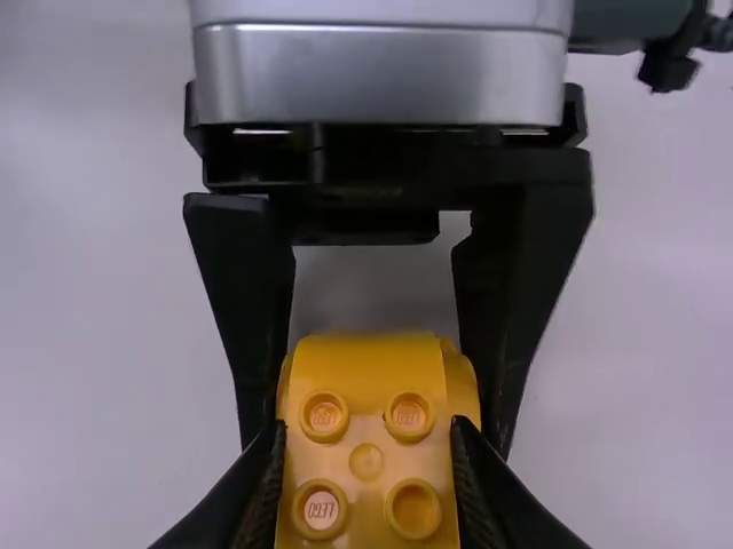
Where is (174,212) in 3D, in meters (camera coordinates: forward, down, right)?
(0.196, -0.030, -0.085)

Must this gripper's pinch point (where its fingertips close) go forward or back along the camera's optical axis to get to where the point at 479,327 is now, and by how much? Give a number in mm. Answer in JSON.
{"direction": "forward", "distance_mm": 31}

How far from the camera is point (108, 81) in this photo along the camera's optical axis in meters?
0.249

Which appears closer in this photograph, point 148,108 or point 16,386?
point 16,386

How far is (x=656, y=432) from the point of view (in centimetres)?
14.5

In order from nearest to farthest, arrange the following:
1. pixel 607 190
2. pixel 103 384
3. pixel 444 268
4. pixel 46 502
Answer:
pixel 46 502 < pixel 103 384 < pixel 444 268 < pixel 607 190

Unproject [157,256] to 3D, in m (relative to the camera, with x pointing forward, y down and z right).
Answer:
(0.182, -0.009, -0.086)

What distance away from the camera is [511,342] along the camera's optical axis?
0.377ft

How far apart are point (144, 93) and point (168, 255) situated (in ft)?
0.388

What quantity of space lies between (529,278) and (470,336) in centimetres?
2.9

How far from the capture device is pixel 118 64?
0.849ft

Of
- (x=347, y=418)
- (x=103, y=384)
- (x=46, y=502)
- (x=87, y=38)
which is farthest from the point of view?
(x=87, y=38)

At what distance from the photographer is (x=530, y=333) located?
0.115 m

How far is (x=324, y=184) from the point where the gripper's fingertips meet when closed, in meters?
0.058

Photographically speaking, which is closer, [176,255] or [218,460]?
[218,460]

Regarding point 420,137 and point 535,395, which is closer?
point 420,137

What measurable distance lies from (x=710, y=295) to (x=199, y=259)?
188 millimetres

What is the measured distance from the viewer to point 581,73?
259mm

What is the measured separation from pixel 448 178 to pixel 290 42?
0.050m

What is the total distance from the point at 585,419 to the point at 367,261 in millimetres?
96

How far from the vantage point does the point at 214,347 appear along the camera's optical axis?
0.526 ft

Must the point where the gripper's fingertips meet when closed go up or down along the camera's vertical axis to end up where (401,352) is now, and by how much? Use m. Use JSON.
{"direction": "up", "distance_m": 0.019}

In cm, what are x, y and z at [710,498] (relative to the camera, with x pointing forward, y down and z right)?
(13.4, 6.6, 10.3)

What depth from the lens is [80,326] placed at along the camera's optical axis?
0.539 feet

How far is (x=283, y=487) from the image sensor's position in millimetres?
84

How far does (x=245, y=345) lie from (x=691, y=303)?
16.8 cm

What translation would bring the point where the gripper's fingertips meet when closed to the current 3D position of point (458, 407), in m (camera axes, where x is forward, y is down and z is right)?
(0.000, -0.008, 0.019)
